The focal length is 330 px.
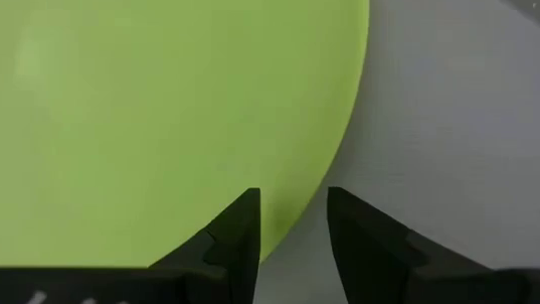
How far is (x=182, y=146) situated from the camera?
141 mm

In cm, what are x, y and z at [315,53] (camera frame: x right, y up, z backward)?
(1.7, 3.6, -12.0)

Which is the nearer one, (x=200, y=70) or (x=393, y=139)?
(x=393, y=139)

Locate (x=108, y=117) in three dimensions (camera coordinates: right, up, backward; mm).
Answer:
(-79, 17, -157)

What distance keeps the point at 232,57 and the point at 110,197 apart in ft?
0.287

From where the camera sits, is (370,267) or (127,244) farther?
(127,244)

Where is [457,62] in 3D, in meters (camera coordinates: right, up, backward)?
(0.063, 0.030, -0.111)

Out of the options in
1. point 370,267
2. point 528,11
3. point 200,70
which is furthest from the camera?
point 200,70

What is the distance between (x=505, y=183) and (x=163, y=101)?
133mm

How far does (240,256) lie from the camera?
0.225ft

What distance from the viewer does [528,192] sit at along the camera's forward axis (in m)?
0.101

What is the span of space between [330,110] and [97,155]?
0.376ft

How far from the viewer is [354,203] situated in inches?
3.61

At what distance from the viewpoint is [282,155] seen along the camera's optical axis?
123 millimetres

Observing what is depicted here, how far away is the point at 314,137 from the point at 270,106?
22 millimetres

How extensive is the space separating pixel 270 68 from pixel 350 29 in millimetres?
33

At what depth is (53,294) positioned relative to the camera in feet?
0.118

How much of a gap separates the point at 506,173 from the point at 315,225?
64mm

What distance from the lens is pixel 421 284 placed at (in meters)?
0.054

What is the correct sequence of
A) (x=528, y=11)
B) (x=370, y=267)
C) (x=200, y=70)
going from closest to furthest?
(x=370, y=267) < (x=528, y=11) < (x=200, y=70)

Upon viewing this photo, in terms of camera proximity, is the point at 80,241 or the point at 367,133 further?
the point at 80,241

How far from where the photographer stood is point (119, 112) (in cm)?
15.4

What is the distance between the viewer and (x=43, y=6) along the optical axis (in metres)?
0.173
